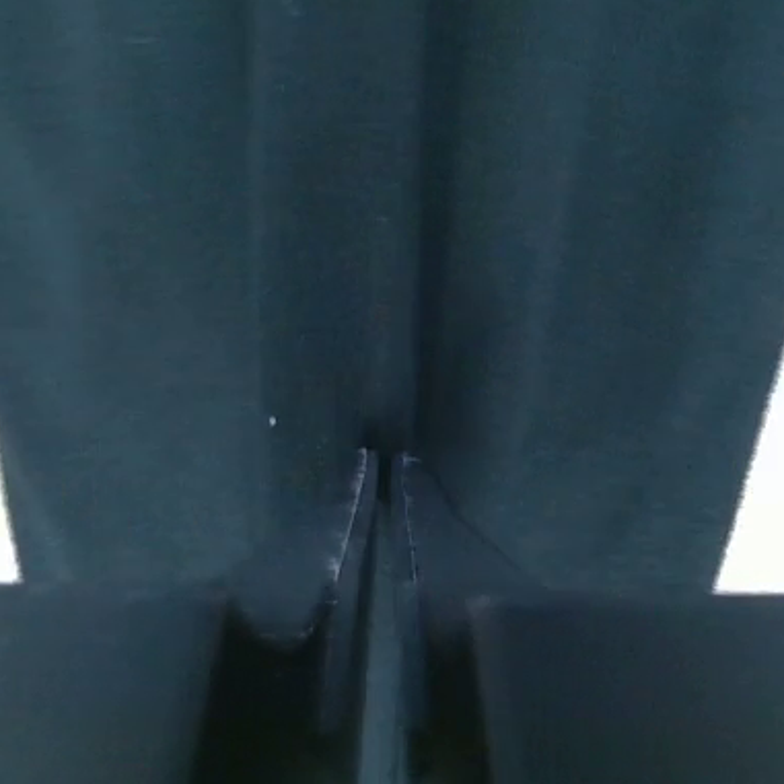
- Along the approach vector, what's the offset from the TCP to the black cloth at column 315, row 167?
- 3.1 cm.
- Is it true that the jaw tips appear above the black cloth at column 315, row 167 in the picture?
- No.
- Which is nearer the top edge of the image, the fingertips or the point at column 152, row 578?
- The fingertips.
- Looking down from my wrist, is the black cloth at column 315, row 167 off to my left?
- Yes.
